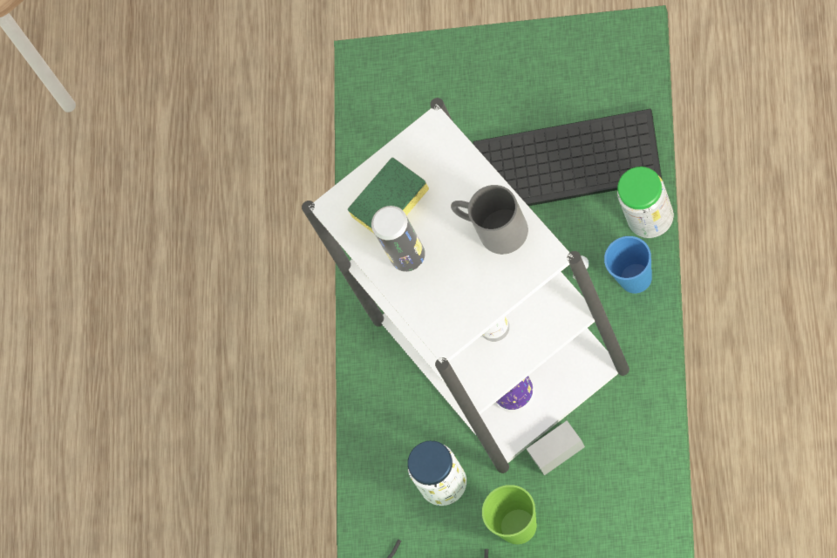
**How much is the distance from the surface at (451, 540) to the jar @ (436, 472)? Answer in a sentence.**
The distance is about 0.14m.

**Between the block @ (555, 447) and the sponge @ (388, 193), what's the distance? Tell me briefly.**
approx 0.57m

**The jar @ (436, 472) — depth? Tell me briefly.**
About 4.94m.

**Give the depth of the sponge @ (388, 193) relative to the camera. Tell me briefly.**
Approximately 4.69m.

